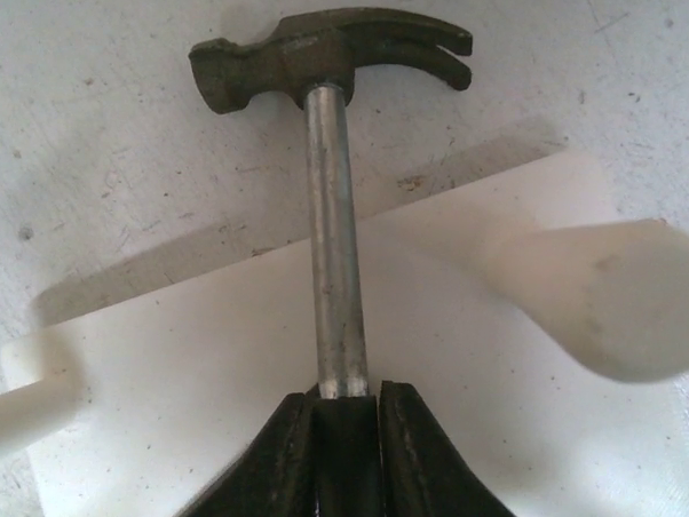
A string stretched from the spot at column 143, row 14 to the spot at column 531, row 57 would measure 11 centimeters.
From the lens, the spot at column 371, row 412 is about 8 centimeters away.
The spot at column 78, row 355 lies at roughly 12 centimeters from the camera.
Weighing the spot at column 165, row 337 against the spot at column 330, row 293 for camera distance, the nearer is the spot at column 330, row 293.
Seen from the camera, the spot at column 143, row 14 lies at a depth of 12 centimeters.
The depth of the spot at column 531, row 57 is 10 centimeters.
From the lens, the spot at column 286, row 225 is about 12 centimeters away.
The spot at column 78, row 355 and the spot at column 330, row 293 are 7 centimeters apart.
